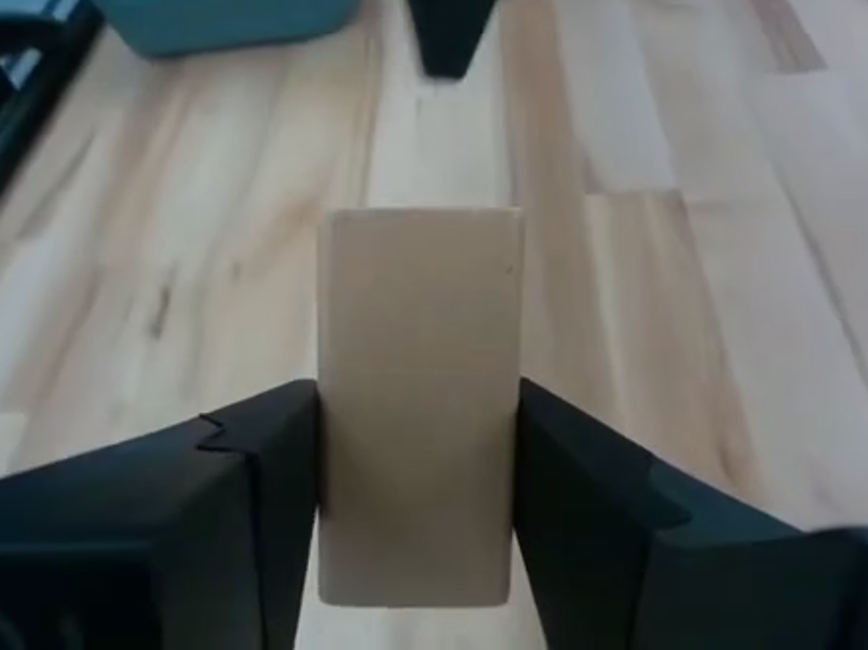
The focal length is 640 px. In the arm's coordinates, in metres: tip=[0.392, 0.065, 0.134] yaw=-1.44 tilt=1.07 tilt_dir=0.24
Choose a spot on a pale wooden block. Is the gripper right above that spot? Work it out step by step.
Pale wooden block: pixel (416, 265)
Spot straight below the gripper: (405, 413)
Error right in the image ≈ 0.006 m
Error up in the image ≈ 0.008 m
Image right, in the arm's axes = (cos(yaw), sin(yaw)) = (cos(-1.44), sin(-1.44)) = (0.130, -0.991)
Image up, in the arm's axes = (-sin(yaw), cos(yaw)) = (0.991, 0.130)
Move = error right · image right + error up · image up = 0.006 · (0.130, -0.991) + 0.008 · (0.991, 0.130) = (0.009, -0.005) m
New position = tip + move = (0.392, 0.065) + (0.009, -0.005) = (0.401, 0.060) m
Distance to move = √(0.009² + (-0.005)²) = 0.010 m
Lined up (within 0.02 m)? 0.010 < 0.02, so yes
